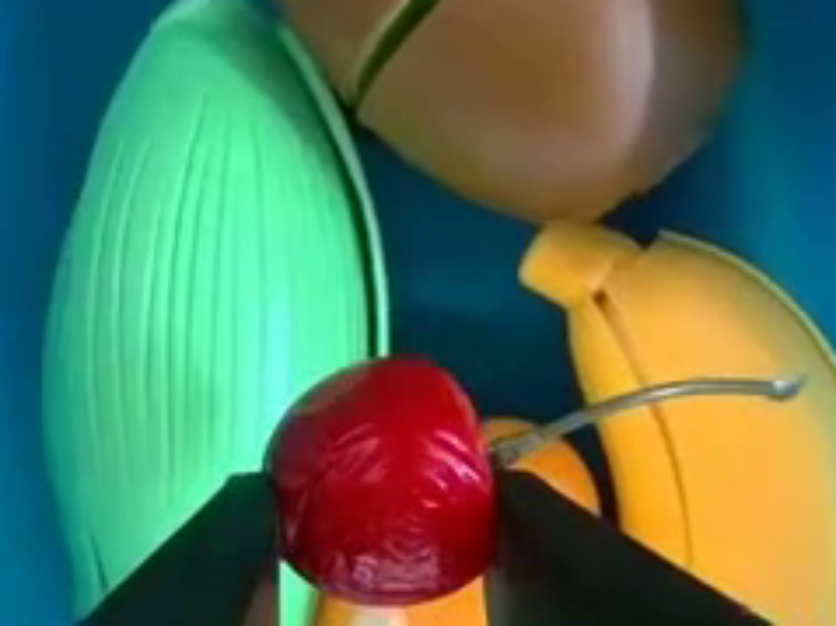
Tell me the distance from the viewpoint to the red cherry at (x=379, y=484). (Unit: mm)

98 mm.

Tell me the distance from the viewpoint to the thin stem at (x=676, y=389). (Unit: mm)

149 mm.

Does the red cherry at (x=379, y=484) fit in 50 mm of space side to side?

Yes.

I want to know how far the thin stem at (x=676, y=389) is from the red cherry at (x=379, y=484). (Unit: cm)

6.7 cm.

